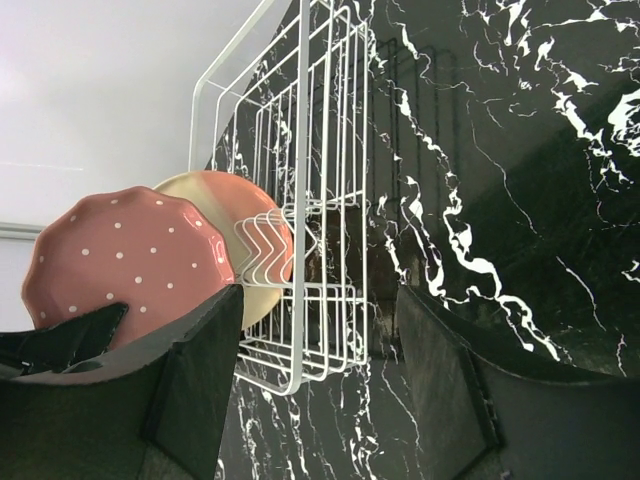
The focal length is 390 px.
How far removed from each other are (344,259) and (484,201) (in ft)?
0.589

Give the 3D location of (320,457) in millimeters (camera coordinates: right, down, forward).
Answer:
(-4, 252, 460)

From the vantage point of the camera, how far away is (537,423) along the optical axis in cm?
5.4

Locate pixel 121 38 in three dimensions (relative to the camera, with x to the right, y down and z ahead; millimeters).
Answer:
(-311, -316, 595)

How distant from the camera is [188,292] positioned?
42.5 cm

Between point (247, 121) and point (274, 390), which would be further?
point (247, 121)

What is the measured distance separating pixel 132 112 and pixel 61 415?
0.781 metres

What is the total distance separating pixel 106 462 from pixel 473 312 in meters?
0.300

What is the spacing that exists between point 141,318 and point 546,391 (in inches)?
16.29

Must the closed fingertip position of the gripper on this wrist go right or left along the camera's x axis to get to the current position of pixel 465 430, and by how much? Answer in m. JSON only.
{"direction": "right", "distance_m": 0.031}

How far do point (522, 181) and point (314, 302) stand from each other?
0.285 metres

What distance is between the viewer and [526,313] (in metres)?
0.282

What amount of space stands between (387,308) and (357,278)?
5.5 centimetres

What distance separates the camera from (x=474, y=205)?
32.3 centimetres

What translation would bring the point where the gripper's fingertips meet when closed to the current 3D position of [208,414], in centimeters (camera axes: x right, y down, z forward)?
(-2.9, 2.6, -4.5)

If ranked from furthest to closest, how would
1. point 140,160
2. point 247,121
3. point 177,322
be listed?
point 140,160 → point 247,121 → point 177,322

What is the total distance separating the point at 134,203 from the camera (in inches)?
16.11

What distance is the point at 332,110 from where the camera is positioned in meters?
0.500

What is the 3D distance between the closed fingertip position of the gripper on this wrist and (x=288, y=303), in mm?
397

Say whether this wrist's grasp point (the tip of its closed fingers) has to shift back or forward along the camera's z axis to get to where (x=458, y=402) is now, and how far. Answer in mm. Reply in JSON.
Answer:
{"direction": "back", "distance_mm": 65}

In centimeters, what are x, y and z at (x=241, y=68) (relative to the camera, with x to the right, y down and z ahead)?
(-14.8, -31.5, 69.8)

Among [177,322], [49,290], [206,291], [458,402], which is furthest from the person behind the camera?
[206,291]

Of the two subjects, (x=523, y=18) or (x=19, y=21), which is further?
(x=19, y=21)

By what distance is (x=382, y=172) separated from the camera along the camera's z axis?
0.417 m

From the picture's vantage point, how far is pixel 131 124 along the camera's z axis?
0.733 metres

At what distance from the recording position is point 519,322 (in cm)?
28.6

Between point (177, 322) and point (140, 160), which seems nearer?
point (177, 322)
